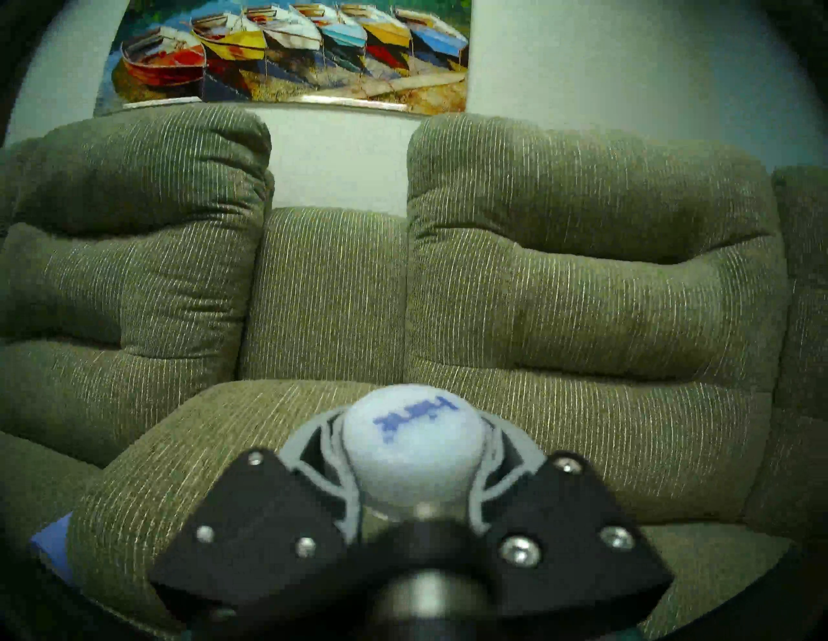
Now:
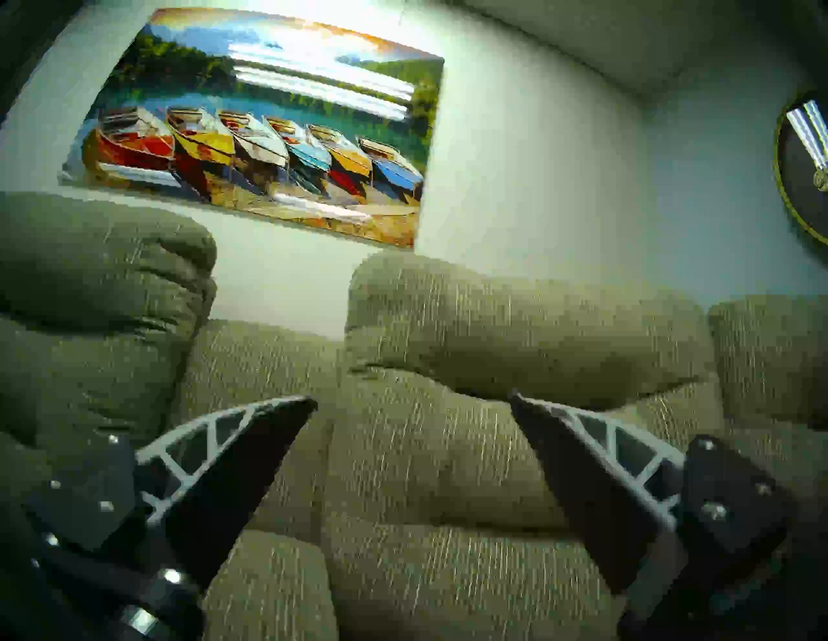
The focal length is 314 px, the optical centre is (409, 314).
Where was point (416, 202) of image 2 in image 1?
[463, 68]
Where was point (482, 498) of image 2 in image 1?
[555, 343]
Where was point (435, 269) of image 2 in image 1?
[498, 124]
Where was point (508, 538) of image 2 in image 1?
[581, 381]
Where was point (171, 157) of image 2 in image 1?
[204, 64]
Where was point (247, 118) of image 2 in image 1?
[274, 10]
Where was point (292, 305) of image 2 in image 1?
[347, 192]
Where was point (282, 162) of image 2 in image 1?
[317, 45]
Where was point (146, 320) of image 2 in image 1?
[219, 206]
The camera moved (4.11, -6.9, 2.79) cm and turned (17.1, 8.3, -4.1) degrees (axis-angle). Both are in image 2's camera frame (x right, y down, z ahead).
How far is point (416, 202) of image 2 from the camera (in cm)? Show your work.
In image 1: (463, 68)
Lens distortion: too large to triangulate
Depth by eye ≈ 101.5 cm
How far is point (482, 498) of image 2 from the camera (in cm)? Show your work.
In image 1: (555, 343)
Lens distortion: too large to triangulate
Depth by eye ≈ 43.0 cm
